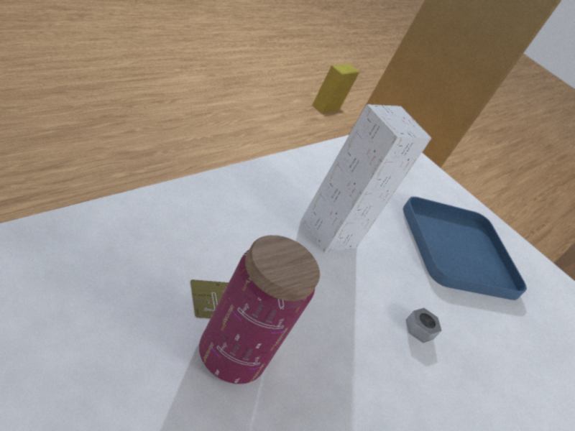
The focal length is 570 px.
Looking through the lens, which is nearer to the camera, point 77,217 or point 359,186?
point 77,217

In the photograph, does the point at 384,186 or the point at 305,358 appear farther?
the point at 384,186

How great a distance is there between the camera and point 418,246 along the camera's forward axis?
0.897 meters

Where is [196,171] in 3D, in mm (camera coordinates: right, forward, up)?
(-298, 1854, 145)

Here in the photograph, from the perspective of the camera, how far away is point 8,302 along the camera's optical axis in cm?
55.0

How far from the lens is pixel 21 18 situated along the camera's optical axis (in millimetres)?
2107

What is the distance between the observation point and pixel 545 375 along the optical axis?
793 mm

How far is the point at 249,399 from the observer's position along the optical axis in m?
0.577

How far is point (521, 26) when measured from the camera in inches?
70.17

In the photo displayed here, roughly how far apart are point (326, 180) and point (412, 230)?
220mm

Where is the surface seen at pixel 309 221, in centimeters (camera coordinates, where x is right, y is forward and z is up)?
(3.2, 81.5, -0.9)

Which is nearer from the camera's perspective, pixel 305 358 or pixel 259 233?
pixel 305 358

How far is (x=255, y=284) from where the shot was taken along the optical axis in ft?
1.637

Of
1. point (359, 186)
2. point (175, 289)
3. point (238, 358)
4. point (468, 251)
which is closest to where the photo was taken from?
point (238, 358)

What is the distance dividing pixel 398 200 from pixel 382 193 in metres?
0.237

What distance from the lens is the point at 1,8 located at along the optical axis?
2.101 metres

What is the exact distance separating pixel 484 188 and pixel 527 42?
93.8 cm

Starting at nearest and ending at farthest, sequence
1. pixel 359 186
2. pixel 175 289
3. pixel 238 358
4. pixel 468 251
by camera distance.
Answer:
pixel 238 358
pixel 175 289
pixel 359 186
pixel 468 251

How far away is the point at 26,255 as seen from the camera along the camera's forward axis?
597 millimetres

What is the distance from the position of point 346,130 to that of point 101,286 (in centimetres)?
198.6

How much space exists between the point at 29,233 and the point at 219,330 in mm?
245

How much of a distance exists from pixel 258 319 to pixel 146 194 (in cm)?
30.2

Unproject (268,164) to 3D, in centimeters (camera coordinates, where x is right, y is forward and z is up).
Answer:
(-3.0, 90.3, 8.2)
